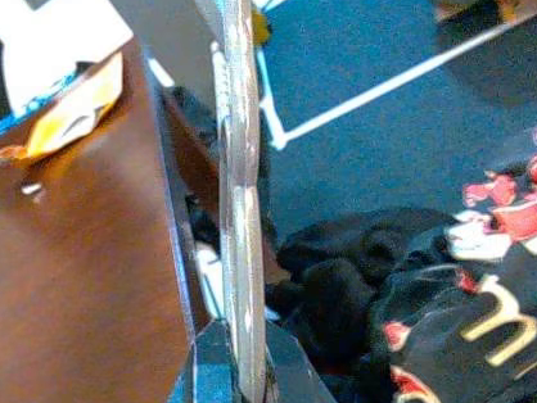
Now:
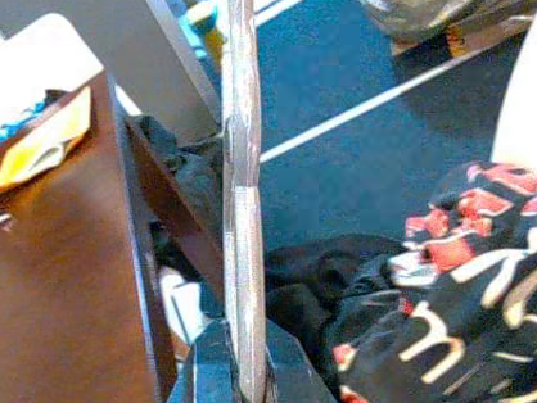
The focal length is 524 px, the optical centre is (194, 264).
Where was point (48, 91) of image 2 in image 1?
[78, 63]
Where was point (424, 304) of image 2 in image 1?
[493, 278]
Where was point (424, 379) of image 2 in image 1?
[491, 361]
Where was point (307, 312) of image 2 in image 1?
[350, 289]
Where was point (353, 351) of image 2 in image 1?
[407, 329]
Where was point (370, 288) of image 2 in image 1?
[422, 262]
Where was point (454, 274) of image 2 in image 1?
[528, 244]
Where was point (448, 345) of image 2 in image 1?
[520, 324]
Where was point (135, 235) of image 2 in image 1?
[172, 204]
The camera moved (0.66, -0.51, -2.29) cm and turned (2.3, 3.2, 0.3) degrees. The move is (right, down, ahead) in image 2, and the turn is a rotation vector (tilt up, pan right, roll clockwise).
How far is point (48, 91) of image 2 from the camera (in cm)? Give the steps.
In image 1: (78, 63)
Lens distortion: small
With the camera's turn undone = (78, 63) rotated by (-2.3, -3.2, -0.3) degrees = (48, 85)
Parallax in y = 85 − 91 = -6 px, too small to triangulate
Estimated depth ≈ 97.7 cm
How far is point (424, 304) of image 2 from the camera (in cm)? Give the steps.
In image 1: (493, 278)
Lens distortion: small
With the camera's turn undone = (493, 278) rotated by (-2.3, -3.2, -0.3) degrees = (456, 297)
Parallax in x = 456 − 424 = 32 px
Pixels from centre = 456 − 194 = 262 px
Depth = (focal length × move right − pixels from centre × move ahead) / parallax = (524 × 0.66 − 262 × (-2.29)) / 32 = (345.84 − (-599.98)) / 32 = 945.82 / 32 = 29.6 cm
